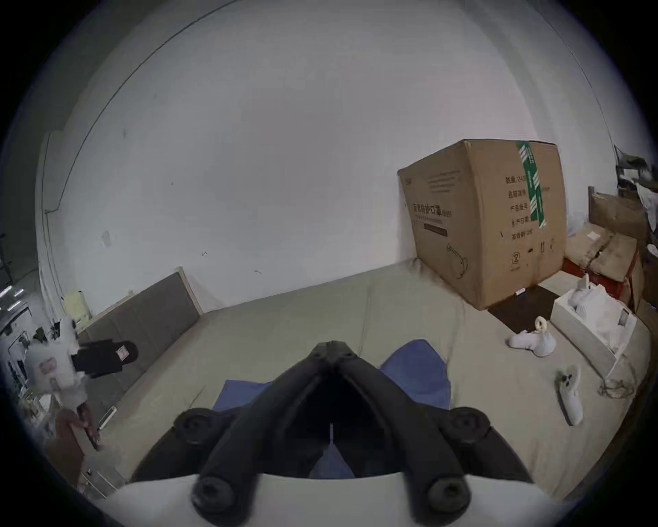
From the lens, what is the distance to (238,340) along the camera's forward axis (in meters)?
0.734

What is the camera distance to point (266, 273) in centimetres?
111.7

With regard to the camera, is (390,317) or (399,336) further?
(390,317)

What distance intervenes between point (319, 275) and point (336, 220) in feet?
1.062

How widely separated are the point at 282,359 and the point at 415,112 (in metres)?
1.313

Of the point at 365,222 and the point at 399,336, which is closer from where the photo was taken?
the point at 399,336

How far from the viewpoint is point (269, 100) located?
0.806 meters

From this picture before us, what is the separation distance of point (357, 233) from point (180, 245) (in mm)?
1179

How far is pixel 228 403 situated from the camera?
15.85 inches

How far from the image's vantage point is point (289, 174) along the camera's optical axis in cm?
94.7

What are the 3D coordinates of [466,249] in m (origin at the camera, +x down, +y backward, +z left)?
(-0.043, -0.506, -0.426)

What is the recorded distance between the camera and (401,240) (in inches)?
40.42

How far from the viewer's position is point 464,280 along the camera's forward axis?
1.814 ft

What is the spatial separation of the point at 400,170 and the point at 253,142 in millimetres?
806

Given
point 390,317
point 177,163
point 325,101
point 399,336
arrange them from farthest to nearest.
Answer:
1. point 177,163
2. point 325,101
3. point 390,317
4. point 399,336

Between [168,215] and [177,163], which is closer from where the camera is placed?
[177,163]

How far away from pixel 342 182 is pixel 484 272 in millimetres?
773

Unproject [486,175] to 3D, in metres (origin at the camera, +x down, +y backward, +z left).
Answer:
(-0.227, -0.360, -0.405)

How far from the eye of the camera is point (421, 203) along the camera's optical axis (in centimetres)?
77.9

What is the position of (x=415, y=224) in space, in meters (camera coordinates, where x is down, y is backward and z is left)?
(-0.203, -0.940, -0.450)

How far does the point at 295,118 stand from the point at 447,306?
3.671 ft

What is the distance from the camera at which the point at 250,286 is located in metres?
1.146

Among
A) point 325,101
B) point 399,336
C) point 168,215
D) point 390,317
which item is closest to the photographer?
point 399,336
